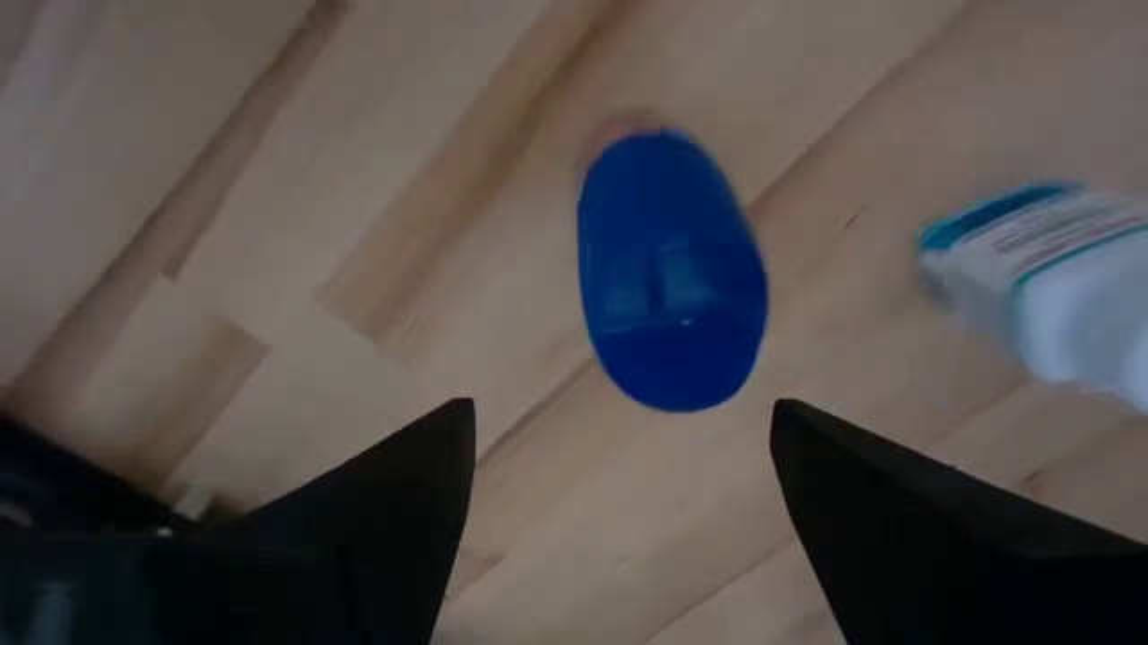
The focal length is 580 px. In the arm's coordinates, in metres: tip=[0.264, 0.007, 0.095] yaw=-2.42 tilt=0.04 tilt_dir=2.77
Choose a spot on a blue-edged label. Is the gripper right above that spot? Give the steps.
Blue-edged label: at (1044, 239)
Where the gripper would land: (622, 380)
Offset right in the picture: about 0.128 m
Offset up in the picture: about 0.019 m
Picture right, in the arm's axes = (cos(yaw), sin(yaw)) = (cos(-2.42), sin(-2.42)) = (-0.751, -0.661)
Picture up, in the arm's axes = (-sin(yaw), cos(yaw)) = (0.661, -0.751)
Move = offset right * picture right + offset up * picture up = 0.128 * (-0.751, -0.661) + 0.019 * (0.661, -0.751) = (-0.084, -0.099) m
New position = tip + move = (0.264, 0.007) + (-0.084, -0.099) = (0.180, -0.092) m
Distance to move = sqrt((-0.084)^2 + (-0.099)^2) = 0.130 m
Lined up (within 0.02 m)? 0.130 >= 0.02, so no
